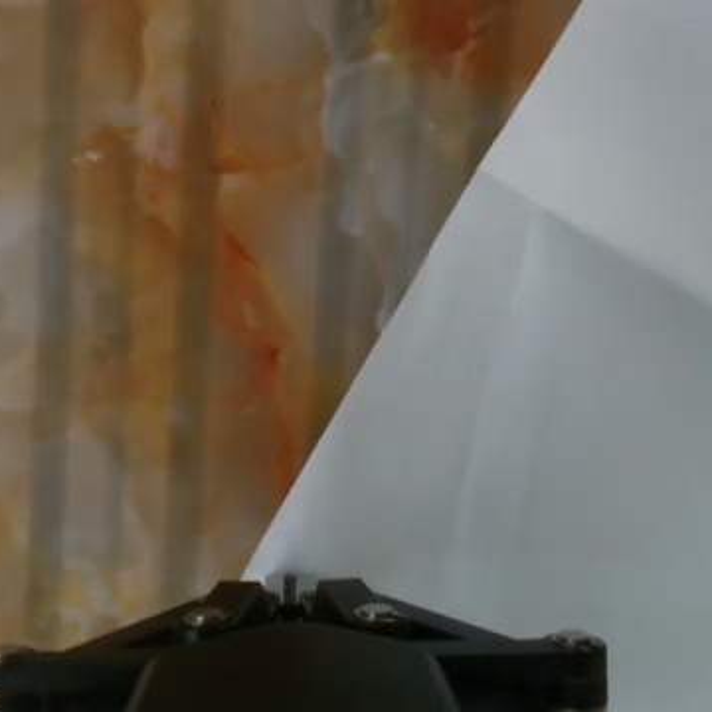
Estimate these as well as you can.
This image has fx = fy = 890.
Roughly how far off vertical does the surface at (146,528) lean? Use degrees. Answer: 90
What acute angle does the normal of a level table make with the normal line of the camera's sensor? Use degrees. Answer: 7
